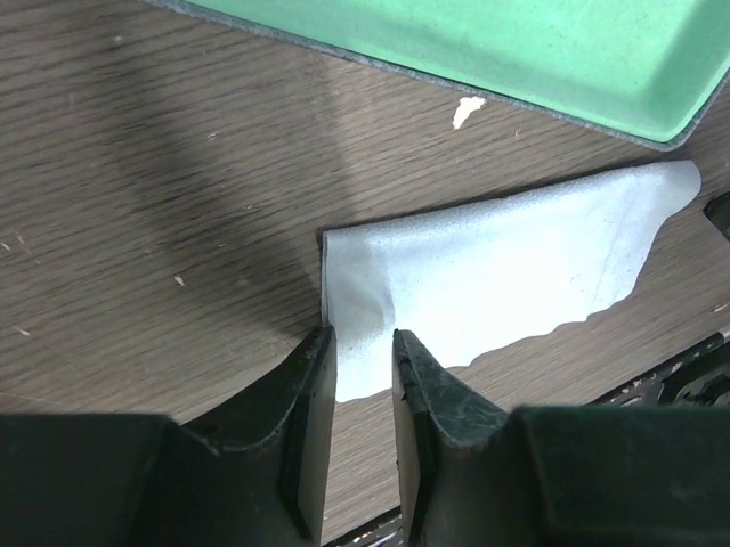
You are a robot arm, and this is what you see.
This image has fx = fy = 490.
Which one is closer up, point (250, 84) or point (431, 217)?
point (250, 84)
Point (180, 158) — depth? [m] Number only.
0.103
Find the depth of point (598, 145). [m] Number only.
0.154
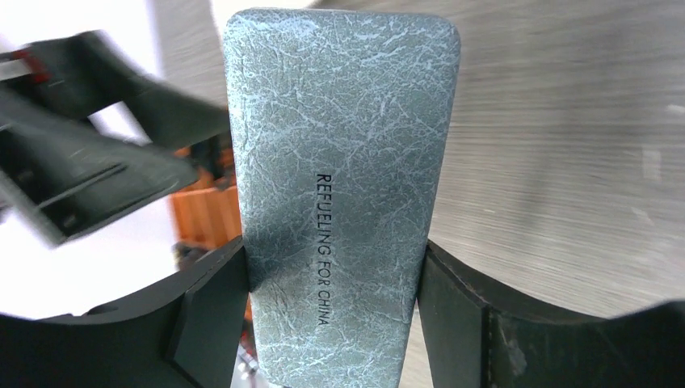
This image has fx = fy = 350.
Which one is closer up, point (392, 275) or point (460, 82)?
point (392, 275)
Point (400, 178) — depth? [m] Number only.
0.101
Find the depth of point (47, 266). [m] Number only.
0.660
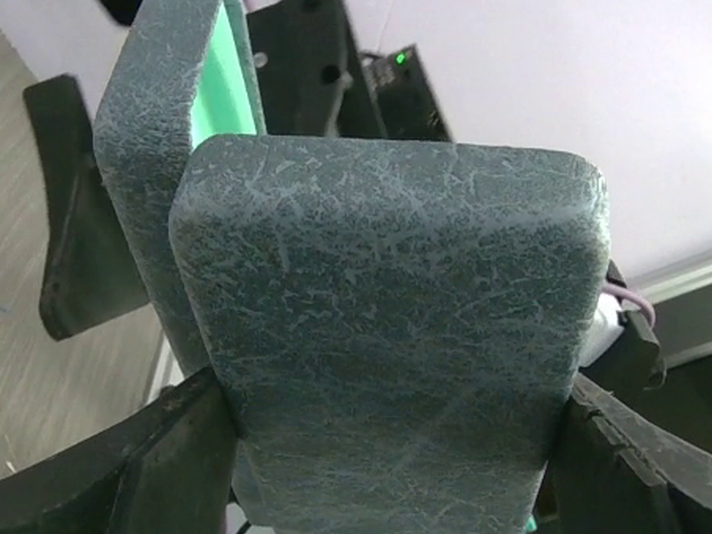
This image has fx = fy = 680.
Which one is closer up, point (608, 14) or point (563, 202)?
point (563, 202)
Point (550, 257) — depth? [m] Number only.
0.094
Find the depth of point (509, 481). [m] Number only.
0.138
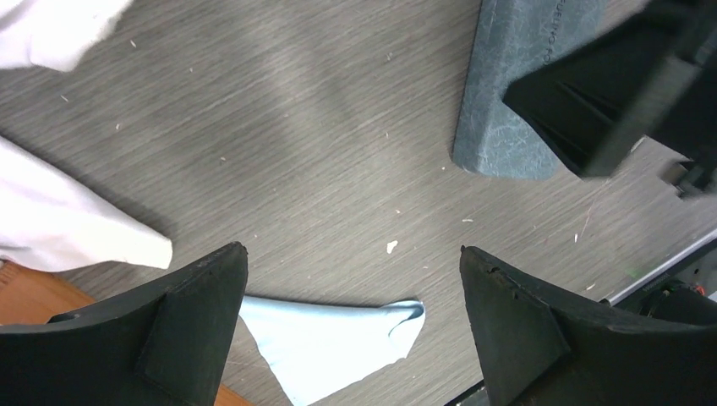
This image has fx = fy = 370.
Which one is closer up, point (607, 56) or point (398, 275)?
point (607, 56)
Point (152, 35) — depth? [m] Number only.
0.181
Find the depth of point (658, 32). [m] Number only.
0.132
